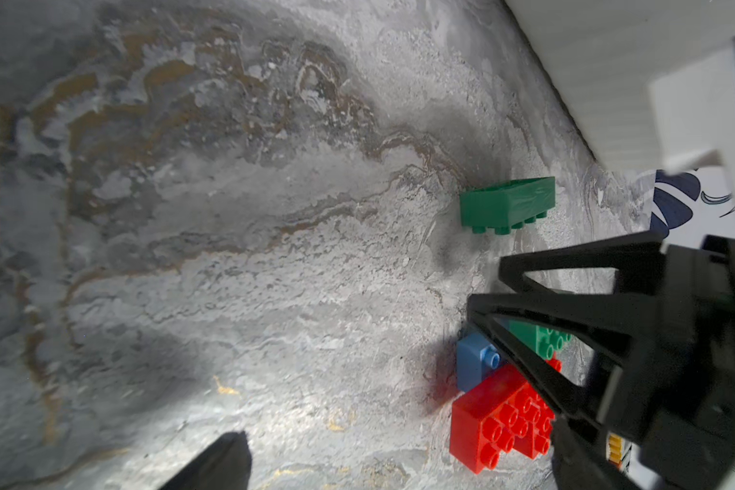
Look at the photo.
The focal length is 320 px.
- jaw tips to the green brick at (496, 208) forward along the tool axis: 11.7 centimeters
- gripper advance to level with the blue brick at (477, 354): 9.3 centimeters
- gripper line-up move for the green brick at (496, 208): Right: 5.5 centimeters, then up: 3.4 centimeters
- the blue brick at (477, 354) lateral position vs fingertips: Right: 4.7 centimeters
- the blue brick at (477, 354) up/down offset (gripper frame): Down: 4.6 centimeters
